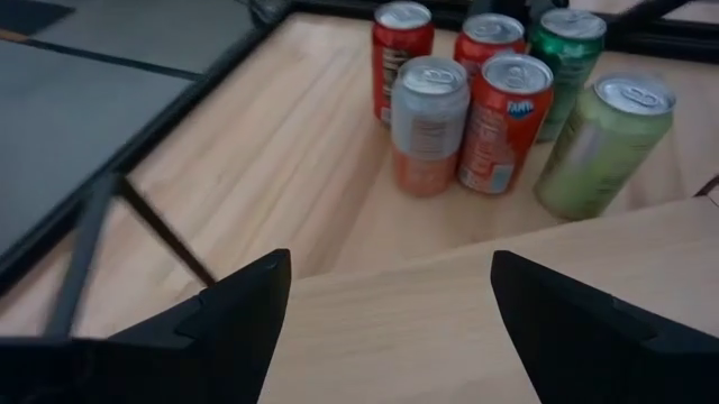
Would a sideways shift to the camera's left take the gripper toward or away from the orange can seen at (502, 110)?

Away from.

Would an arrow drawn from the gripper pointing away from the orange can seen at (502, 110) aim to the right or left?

Left.

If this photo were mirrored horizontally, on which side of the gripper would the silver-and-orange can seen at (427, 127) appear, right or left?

Left.

